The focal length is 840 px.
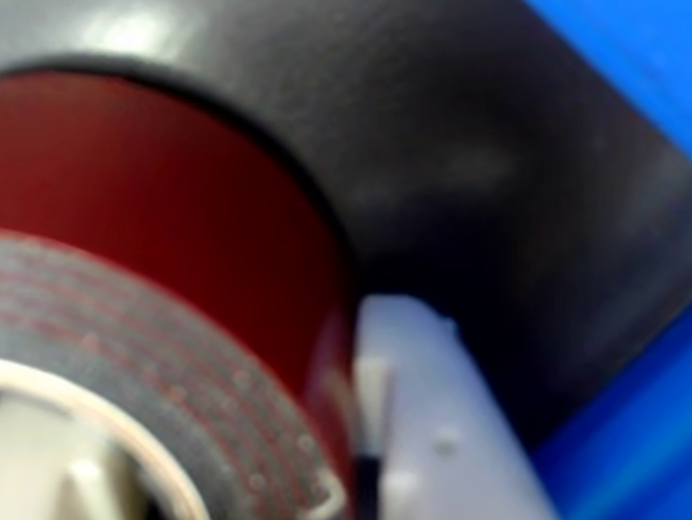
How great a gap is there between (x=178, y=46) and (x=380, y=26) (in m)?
0.033

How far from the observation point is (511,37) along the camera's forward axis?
0.134 m

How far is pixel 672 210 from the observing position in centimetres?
15.0

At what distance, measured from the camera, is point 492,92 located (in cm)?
13.8

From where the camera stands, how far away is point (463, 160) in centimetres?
14.3

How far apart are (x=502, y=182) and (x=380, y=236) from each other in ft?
0.077

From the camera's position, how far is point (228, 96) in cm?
13.6

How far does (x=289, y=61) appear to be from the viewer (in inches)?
5.27

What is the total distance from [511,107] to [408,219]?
0.027 meters

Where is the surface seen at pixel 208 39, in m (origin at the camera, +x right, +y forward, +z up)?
(-0.022, 0.131, 0.036)

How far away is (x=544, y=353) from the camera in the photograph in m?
0.162

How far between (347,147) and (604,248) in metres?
0.053

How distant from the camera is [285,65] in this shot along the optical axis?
134mm

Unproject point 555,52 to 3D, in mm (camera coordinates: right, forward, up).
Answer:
(36, 135, 34)
